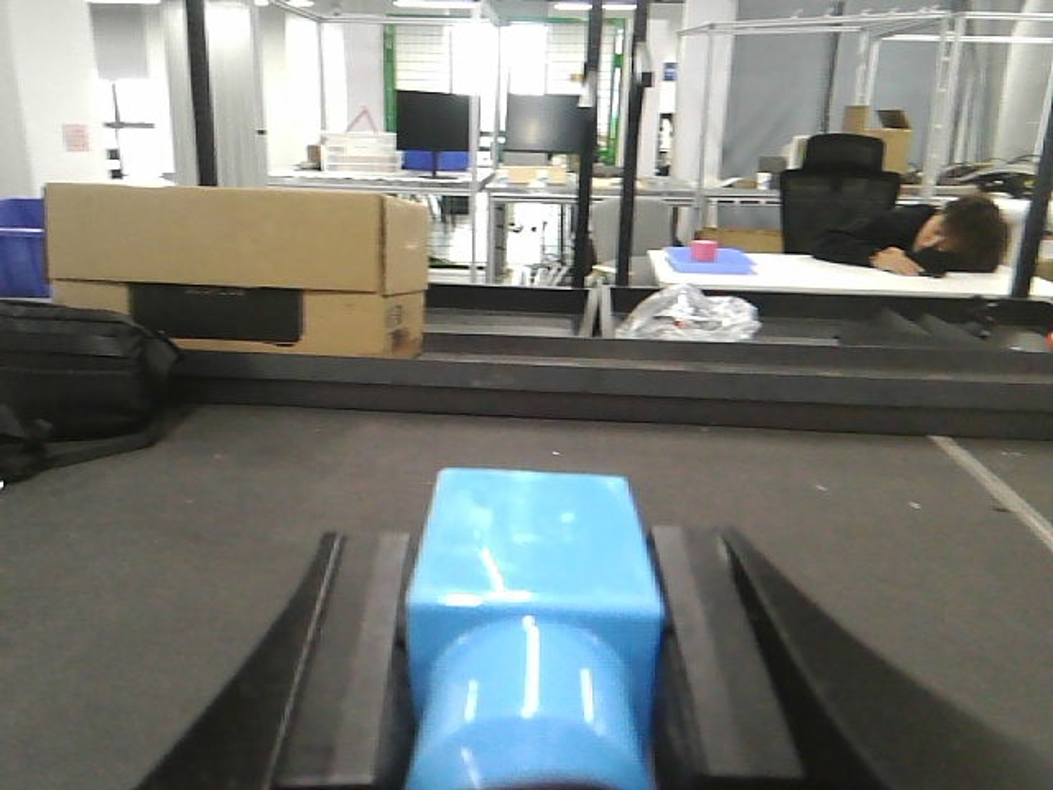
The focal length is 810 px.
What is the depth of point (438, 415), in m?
1.069
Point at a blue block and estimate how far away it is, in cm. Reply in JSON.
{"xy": [535, 599], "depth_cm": 8.9}
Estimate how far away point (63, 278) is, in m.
1.084
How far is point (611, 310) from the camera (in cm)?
172.7
